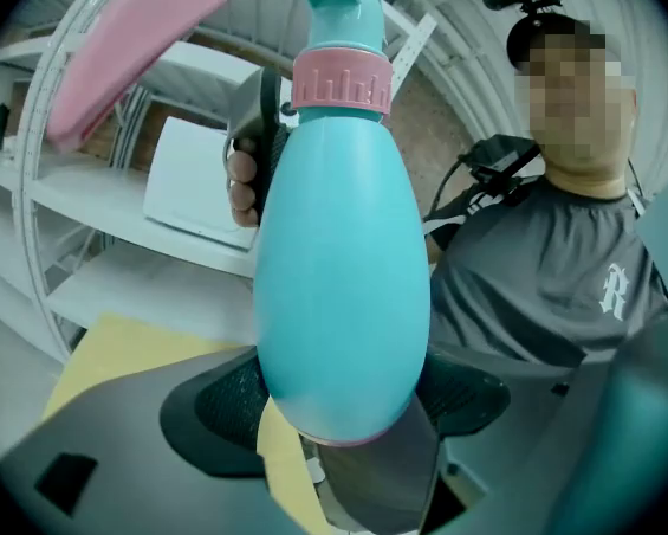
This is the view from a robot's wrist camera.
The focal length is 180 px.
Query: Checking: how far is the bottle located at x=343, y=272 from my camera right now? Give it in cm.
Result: 4.7 cm
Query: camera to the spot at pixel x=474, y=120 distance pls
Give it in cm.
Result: 100.5 cm
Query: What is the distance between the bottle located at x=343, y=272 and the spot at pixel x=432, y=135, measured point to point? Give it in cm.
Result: 164.4 cm
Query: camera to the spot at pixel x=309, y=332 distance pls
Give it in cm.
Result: 5.1 cm
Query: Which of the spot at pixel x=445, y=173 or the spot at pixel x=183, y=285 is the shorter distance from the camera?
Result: the spot at pixel x=183, y=285
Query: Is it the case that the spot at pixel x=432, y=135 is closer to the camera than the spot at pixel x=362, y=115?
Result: no
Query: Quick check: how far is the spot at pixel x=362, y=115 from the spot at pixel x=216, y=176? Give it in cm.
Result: 42.8 cm
